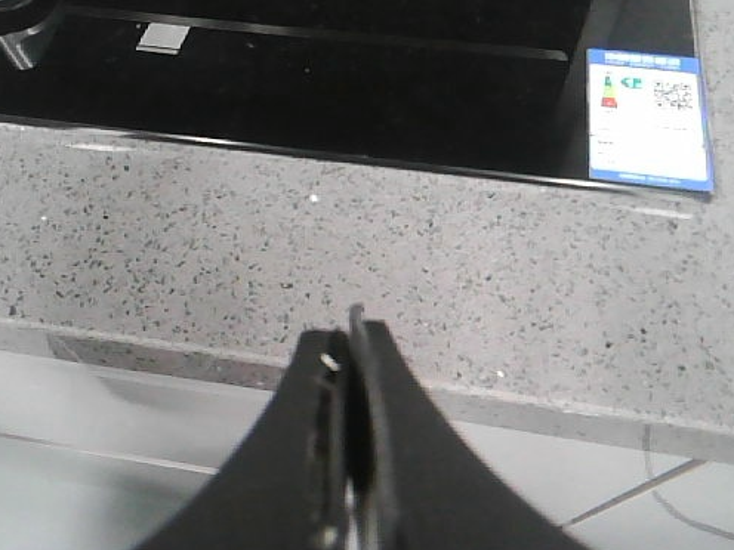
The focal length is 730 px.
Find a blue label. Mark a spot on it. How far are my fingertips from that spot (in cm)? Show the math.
Where the fingertips would meet: at (351, 383), depth ≈ 11.7 cm
Blue label: at (650, 120), depth ≈ 29.4 cm
Forward = object depth − fingertip depth = 29.4 − 11.7 = 17.7 cm
Right of the fingertips ≈ 12.4 cm
Down from the fingertips ≈ -5.7 cm
Distance = √(forward² + right² + down²) = √(17.7² + 12.4² + (-5.7)²) = 22.4 cm
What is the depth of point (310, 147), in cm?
29.7
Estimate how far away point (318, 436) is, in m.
0.081
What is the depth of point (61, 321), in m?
0.266
